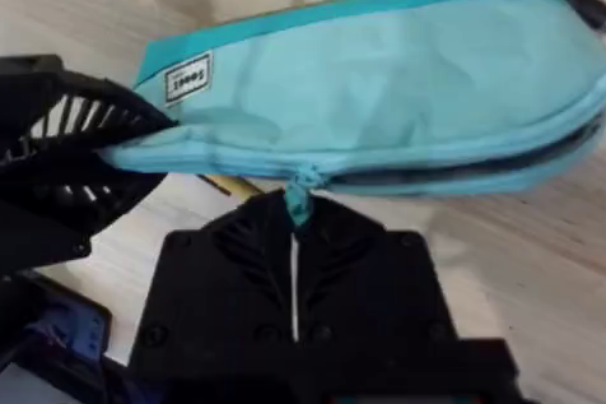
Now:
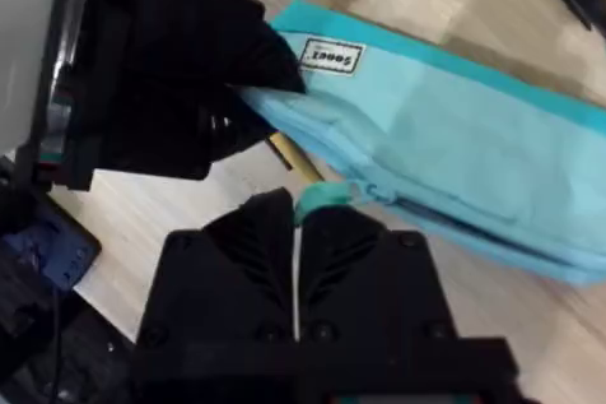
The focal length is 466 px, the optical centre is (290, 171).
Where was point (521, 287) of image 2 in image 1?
[504, 244]
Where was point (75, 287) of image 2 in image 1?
[105, 354]
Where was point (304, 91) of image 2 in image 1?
[171, 124]
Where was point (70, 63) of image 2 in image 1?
out of view
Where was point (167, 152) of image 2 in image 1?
[30, 240]
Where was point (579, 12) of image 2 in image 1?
out of view
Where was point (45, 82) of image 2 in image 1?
out of view
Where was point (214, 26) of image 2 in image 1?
[12, 108]
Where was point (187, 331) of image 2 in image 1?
on the gripper
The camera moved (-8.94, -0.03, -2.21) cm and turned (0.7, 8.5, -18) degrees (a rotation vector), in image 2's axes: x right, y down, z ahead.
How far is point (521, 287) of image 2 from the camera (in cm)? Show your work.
In image 1: (504, 244)
Lens distortion: small
With the camera's turn undone = (504, 244) rotated by (-0.7, -8.5, 18) degrees = (395, 295)
Disparity in x = 395 - 521 = -126 px
Pixels from centre = 395 - 290 = 105 px
Depth = (focal length * move right - pixels from centre * move ahead) / disparity = (466 * (-8.94) - 105 * (-2.21)) / (-126) = (-4166.04 - (-232.05)) / (-126) = -3933.99 / (-126) = 31.2 cm
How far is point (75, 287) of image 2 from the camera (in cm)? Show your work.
In image 1: (105, 354)
Lens distortion: small
With the camera's turn undone = (105, 354) rotated by (-0.7, -8.5, 18) degrees = (-35, 293)
Disparity in x = -35 - 75 = -110 px
Pixels from centre = -35 - 290 = -325 px
Depth = (focal length * move right - pixels from centre * move ahead) / disparity = (466 * (-8.94) - (-325) * (-2.21)) / (-110) = (-4166.04 - 718.25) / (-110) = -4884.29 / (-110) = 44.4 cm
